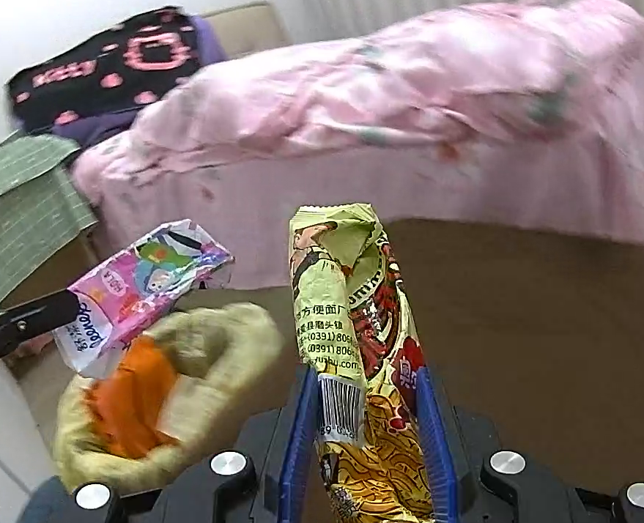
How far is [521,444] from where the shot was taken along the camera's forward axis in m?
0.238

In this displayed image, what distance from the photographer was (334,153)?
65.3cm

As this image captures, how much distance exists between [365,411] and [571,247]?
0.362 meters

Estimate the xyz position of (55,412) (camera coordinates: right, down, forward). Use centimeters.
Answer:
(-93.6, 51.3, 131.3)

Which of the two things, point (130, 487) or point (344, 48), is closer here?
point (130, 487)

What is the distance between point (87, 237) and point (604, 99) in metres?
1.790

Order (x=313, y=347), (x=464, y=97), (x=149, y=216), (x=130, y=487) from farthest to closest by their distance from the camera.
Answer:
1. (x=149, y=216)
2. (x=464, y=97)
3. (x=130, y=487)
4. (x=313, y=347)

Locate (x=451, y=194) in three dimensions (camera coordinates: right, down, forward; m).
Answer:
(0.162, -0.085, 0.549)

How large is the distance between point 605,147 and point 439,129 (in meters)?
0.201

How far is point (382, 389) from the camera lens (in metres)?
0.124

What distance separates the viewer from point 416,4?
2.195 metres

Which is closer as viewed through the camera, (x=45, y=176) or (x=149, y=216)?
(x=149, y=216)

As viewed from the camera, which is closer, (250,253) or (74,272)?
(250,253)

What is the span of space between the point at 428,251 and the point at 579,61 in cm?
29.1

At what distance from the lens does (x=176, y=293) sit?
0.782 feet

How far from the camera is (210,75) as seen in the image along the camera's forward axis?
2.562ft

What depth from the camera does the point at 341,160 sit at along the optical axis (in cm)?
65.0

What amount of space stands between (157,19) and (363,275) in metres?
2.390

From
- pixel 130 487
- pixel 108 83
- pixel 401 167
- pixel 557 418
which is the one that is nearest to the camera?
pixel 557 418

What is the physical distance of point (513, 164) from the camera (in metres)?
0.471

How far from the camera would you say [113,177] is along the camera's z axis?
137.4 centimetres

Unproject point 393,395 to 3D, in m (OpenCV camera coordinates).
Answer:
(0.020, 0.038, 0.123)

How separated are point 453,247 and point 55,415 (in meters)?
1.460
